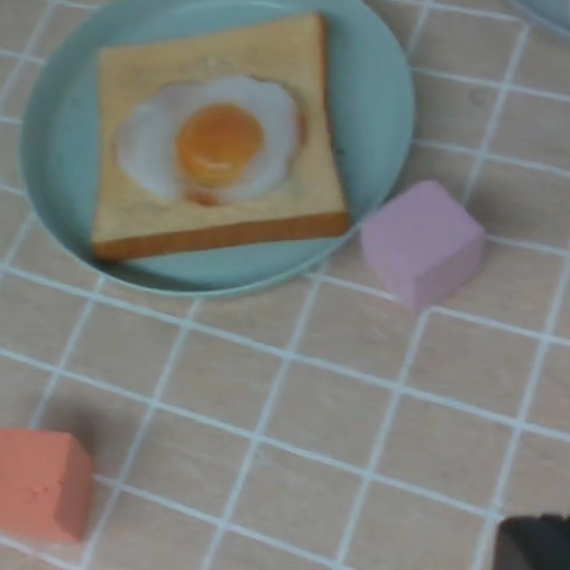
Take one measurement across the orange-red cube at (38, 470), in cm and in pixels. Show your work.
Actual size ≈ 4.7 cm
Endpoints: (29, 540), (44, 430)
Apparent size = √((44 − 29)² + (540 − 430)²) = 111 px
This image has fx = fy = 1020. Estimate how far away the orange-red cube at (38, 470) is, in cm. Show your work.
Depth = focal length × actual size ÷ apparent size = 1020 × 4.7 ÷ 111 = 43.2 cm
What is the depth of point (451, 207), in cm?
41.3
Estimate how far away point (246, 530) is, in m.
0.415
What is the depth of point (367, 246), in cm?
43.0
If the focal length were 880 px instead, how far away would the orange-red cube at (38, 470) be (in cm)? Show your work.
Depth = focal length × actual size ÷ apparent size = 880 × 4.7 ÷ 111 = 37.3 cm
